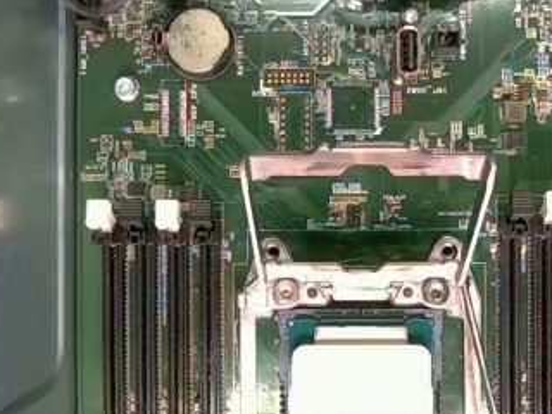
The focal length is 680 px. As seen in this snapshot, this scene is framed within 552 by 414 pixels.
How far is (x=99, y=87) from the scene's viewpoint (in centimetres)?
22.3

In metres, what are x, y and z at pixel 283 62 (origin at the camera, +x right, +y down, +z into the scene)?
(0.003, -0.046, 0.218)

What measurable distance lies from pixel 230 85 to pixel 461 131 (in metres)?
0.075

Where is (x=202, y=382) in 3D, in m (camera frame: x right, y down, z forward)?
(-0.023, 0.055, 0.218)

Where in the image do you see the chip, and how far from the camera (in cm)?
[359,407], 20.7 cm

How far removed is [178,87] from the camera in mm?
221

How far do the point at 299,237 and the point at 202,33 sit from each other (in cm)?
7.1

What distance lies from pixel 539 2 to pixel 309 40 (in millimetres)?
74

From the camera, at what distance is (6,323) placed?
184 mm

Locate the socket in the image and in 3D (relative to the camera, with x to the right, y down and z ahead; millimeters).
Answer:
(268, 407), at (-2, 63, 217)

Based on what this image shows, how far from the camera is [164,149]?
221 millimetres

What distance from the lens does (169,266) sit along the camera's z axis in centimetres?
21.8

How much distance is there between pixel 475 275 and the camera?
21.1 cm

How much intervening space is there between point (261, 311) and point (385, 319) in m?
0.039

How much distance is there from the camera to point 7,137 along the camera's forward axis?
0.606 feet

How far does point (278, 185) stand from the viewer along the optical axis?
215mm
